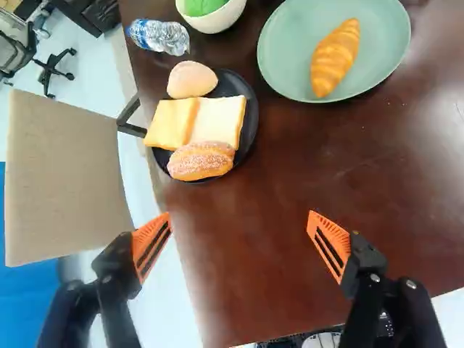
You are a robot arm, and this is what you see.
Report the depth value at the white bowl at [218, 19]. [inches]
14.0 in
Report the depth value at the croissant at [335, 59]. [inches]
10.8 in
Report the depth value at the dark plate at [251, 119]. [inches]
13.3 in
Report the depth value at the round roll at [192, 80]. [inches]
13.7 in
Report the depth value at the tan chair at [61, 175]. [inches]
18.1 in
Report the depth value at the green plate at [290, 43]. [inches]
13.4 in
